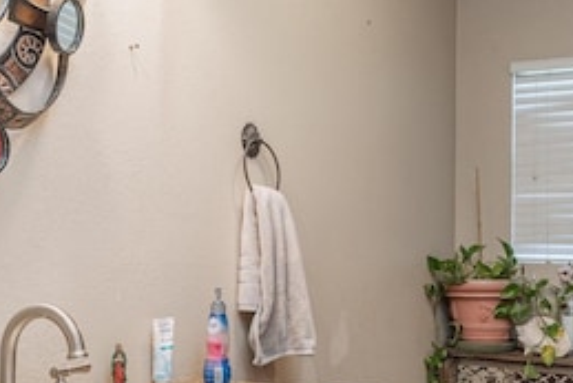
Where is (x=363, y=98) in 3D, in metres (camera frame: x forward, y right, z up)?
(2.42, 0.26, 0.30)

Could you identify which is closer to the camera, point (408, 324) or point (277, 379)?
point (277, 379)

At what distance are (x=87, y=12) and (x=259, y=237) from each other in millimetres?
622

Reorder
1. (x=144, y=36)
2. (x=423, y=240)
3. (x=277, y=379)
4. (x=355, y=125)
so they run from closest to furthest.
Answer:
1. (x=144, y=36)
2. (x=277, y=379)
3. (x=355, y=125)
4. (x=423, y=240)

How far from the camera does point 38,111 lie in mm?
1225

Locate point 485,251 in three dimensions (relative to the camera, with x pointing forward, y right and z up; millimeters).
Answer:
(3177, 906, -278)

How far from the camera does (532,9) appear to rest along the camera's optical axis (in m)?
3.25

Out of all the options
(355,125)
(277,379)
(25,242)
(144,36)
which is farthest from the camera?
(355,125)

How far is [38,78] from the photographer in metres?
1.24

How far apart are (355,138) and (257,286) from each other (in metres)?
0.83

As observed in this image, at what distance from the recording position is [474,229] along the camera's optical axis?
3.24m

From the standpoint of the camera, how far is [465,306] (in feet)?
9.34

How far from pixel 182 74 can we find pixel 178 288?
0.46 meters

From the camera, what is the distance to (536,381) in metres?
2.63

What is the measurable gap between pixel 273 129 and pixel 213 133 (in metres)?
0.27

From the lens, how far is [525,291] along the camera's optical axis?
2845 millimetres

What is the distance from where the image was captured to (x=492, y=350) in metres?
2.75

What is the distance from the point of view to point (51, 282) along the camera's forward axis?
1235mm

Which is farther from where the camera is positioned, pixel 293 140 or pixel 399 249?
pixel 399 249

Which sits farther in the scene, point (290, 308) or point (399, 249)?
point (399, 249)

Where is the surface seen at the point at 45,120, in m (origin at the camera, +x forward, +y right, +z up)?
(1.25, -0.41, 0.12)

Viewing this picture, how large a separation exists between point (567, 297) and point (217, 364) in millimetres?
1960

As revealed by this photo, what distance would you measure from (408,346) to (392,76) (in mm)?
1012
